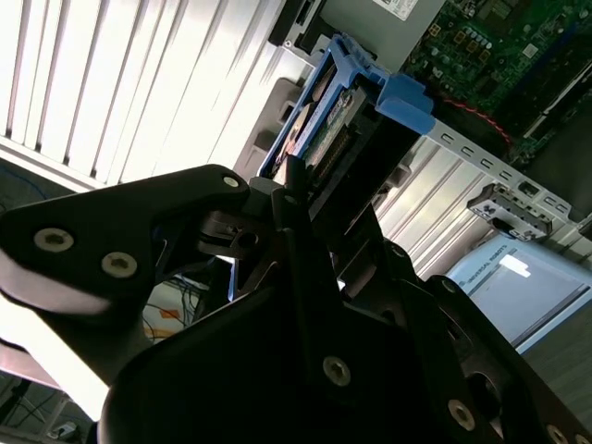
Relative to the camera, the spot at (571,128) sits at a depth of 43.6 centimetres.
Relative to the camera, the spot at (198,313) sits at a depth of 155.7 centimetres.
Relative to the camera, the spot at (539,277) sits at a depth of 56.1 centimetres.
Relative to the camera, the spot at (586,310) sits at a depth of 176.9 centimetres.
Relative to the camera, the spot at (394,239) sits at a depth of 56.3 centimetres.
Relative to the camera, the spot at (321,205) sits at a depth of 13.4 centimetres.
